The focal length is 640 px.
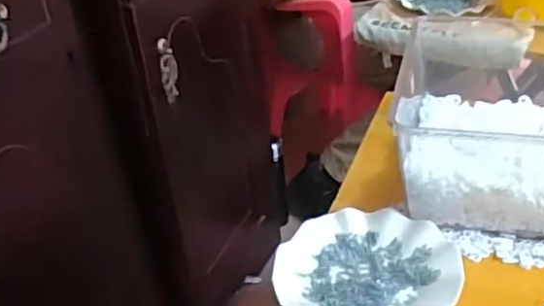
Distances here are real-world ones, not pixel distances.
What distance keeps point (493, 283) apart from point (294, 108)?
1298 mm

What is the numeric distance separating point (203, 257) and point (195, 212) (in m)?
0.099

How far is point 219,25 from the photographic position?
3.474ft

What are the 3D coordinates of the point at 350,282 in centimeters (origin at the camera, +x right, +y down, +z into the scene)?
(7.8, 12.8, 61.6)

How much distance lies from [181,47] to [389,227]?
17.38 inches

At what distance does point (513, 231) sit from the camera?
65.5 centimetres

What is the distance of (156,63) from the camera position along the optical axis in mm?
902

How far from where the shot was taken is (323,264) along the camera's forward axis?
0.650 metres

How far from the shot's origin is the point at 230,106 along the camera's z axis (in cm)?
114.5

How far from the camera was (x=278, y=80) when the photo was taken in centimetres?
158.2

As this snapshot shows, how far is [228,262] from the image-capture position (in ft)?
4.000

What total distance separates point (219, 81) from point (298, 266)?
510 millimetres

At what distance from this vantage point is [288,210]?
5.036 ft

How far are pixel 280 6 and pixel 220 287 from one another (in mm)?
589

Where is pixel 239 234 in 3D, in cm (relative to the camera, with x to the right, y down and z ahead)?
(-5.9, 16.1, 125.5)

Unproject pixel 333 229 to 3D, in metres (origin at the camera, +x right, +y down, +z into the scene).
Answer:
(0.068, 0.083, 0.678)

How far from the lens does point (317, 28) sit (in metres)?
1.441

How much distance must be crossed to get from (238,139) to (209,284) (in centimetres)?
26.8
